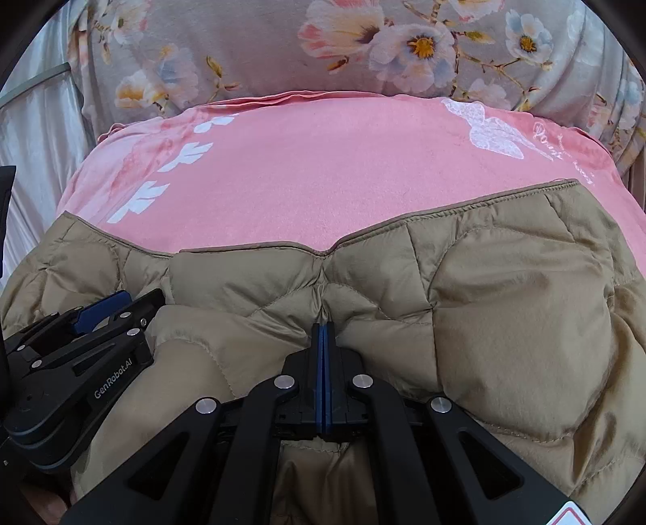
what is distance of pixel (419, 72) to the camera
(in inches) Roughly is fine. 16 inches
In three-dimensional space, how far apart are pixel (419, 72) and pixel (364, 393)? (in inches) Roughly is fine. 25 inches
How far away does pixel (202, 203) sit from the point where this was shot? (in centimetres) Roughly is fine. 27 centimetres
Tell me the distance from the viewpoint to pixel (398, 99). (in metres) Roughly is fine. 0.46 metres
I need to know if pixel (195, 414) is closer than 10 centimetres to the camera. Yep
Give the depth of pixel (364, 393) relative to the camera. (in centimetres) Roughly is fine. 7 centimetres
